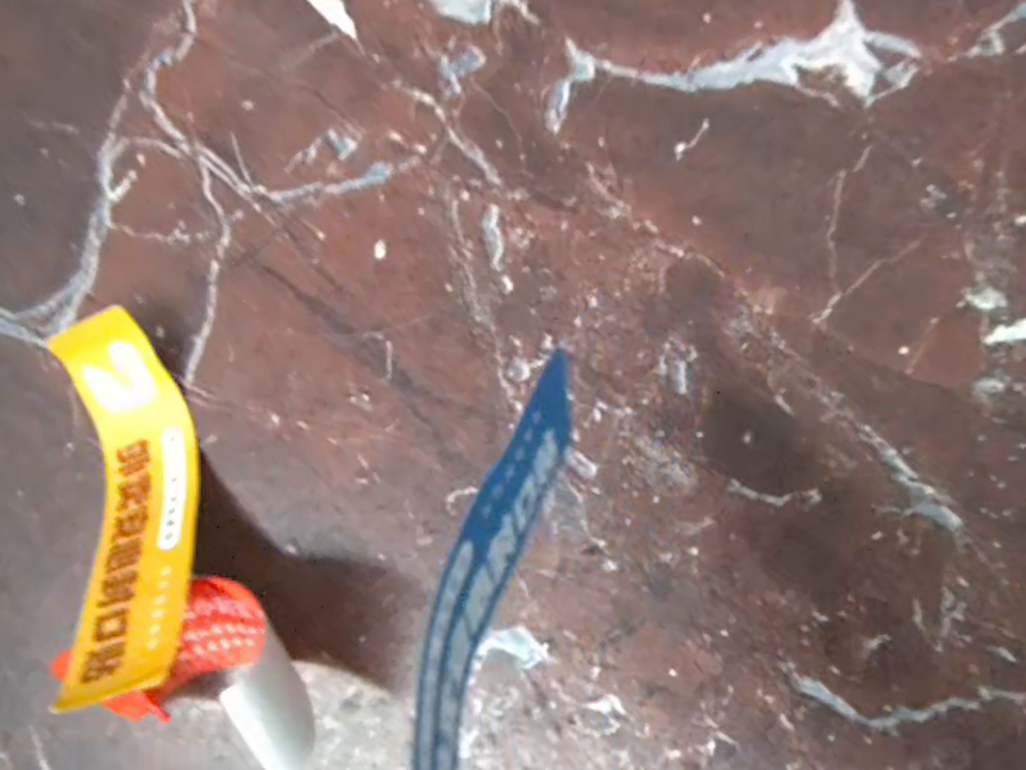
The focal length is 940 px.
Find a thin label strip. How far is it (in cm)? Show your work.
Pixel: (134, 600)
Edges: (122, 309), (129, 692)
Apparent size = √((129 − 122)² + (692 − 309)²) = 383 px
Physical size ≈ 6.9 cm
Depth = focal length × physical size ÷ apparent size = 940 × 6.9 ÷ 383 = 16.9 cm
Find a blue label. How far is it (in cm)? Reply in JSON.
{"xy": [517, 482], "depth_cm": 17.4}
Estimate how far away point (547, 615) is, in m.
0.174
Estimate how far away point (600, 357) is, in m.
0.175
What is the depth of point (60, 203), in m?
0.200
